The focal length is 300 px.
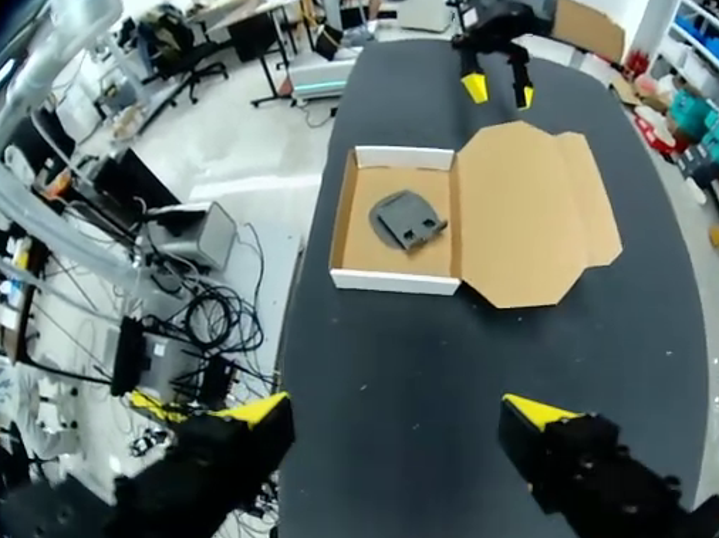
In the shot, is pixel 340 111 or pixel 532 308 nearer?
pixel 532 308

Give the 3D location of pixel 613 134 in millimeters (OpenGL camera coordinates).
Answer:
(548, 318, -431)

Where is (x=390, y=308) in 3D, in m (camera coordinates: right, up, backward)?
(0.036, -0.047, -0.347)

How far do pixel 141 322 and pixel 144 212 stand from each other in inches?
21.17

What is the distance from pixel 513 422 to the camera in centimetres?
8.1

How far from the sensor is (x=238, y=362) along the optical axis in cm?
101.6

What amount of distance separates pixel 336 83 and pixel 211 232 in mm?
1135

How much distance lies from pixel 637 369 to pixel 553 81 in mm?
675

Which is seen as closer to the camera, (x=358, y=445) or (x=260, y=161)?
(x=358, y=445)

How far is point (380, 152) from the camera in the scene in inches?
15.82

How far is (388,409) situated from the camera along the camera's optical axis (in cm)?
30.2

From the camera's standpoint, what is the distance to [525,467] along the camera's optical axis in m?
0.067

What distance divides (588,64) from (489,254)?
132.17 inches

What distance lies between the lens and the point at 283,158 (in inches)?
60.79

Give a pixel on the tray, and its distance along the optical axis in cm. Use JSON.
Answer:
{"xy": [347, 213], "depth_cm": 39.2}

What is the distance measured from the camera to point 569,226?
0.260 m

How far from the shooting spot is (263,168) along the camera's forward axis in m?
1.539

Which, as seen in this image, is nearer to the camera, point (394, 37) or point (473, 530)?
point (473, 530)
